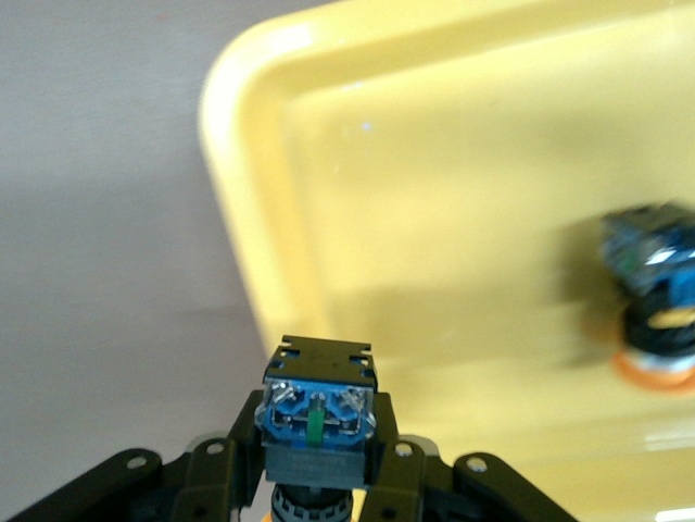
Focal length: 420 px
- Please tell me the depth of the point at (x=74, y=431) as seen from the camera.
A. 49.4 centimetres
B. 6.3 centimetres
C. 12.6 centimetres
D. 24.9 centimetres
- D. 24.9 centimetres
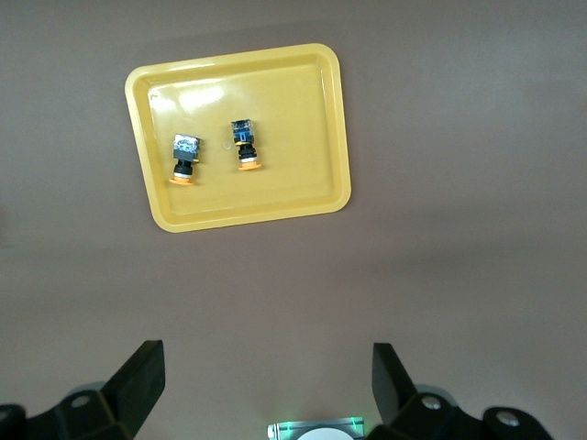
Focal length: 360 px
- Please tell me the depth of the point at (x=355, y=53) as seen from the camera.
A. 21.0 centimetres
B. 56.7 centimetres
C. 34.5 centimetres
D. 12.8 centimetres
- B. 56.7 centimetres
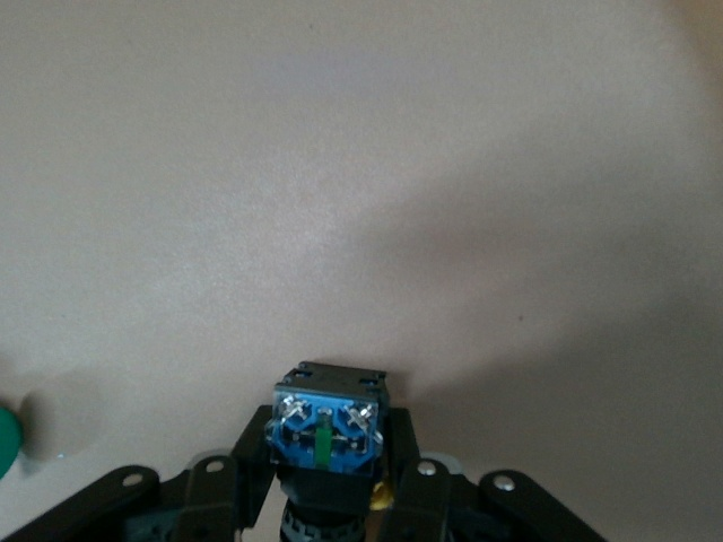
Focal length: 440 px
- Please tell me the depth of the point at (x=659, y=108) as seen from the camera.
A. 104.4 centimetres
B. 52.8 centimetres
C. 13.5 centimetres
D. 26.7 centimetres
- C. 13.5 centimetres
